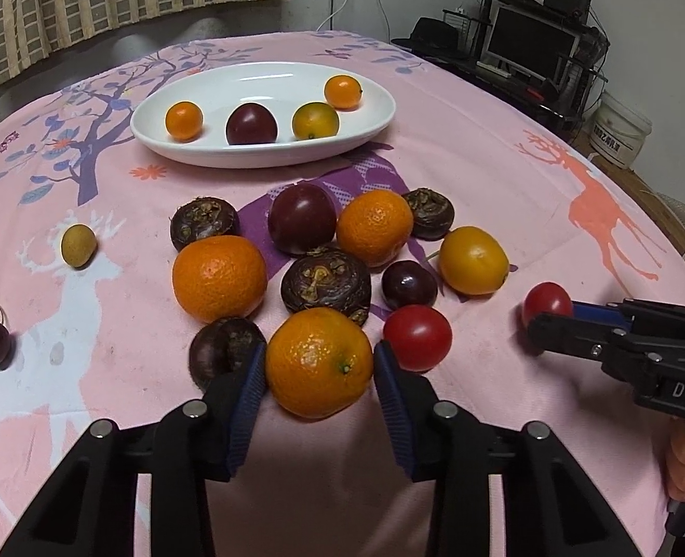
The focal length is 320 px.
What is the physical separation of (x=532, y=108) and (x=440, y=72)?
60.1 cm

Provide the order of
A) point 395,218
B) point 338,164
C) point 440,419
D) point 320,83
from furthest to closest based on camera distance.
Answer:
point 320,83 → point 338,164 → point 395,218 → point 440,419

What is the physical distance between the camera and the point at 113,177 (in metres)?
0.209

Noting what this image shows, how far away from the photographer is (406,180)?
0.781ft

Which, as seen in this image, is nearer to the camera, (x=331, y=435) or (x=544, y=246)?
(x=331, y=435)

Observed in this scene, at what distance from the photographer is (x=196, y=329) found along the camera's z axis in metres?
0.145

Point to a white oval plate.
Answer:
(376, 121)

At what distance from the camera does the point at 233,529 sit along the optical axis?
90mm

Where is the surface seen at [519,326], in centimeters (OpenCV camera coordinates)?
(10.2, 2.8, 16.3)

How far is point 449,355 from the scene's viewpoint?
14.9cm

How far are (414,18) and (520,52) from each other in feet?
1.658

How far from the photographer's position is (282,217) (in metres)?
0.163

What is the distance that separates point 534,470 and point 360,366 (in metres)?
0.071

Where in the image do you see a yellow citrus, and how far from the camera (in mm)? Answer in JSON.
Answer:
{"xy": [473, 260], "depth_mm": 156}

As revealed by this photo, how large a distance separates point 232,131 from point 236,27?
1008mm

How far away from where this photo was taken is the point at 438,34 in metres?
0.945

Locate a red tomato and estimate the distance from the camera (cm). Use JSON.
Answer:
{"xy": [417, 338], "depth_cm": 12.9}

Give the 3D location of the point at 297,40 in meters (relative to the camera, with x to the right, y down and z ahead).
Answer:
(-0.088, -0.514, 0.546)

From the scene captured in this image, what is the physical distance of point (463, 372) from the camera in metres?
0.144

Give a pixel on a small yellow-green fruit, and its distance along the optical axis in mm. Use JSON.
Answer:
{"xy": [78, 246], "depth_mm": 149}

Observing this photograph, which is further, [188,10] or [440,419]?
[188,10]
